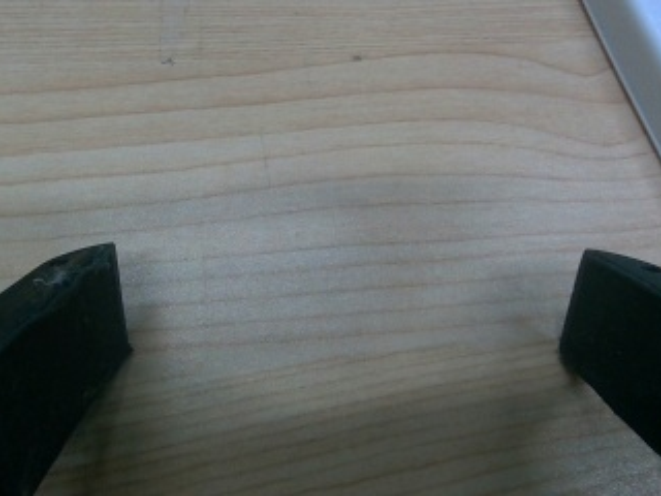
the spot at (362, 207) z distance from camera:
0.112 metres
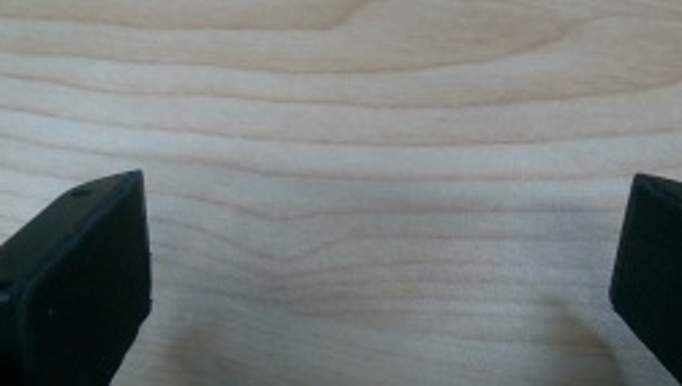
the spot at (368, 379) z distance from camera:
0.104 metres
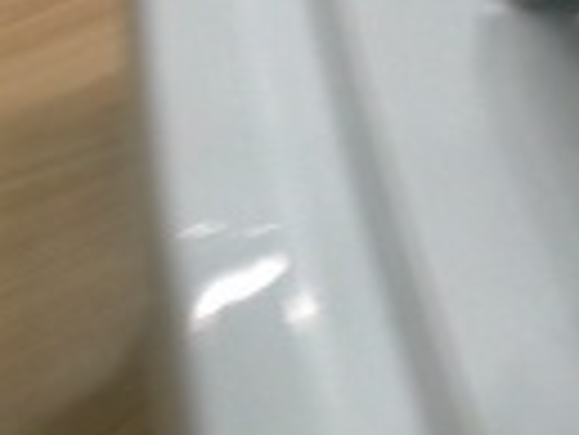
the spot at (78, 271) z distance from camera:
0.293 metres
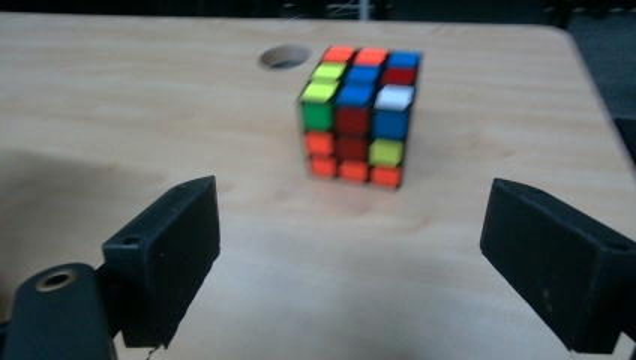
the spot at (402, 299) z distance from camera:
0.145 metres
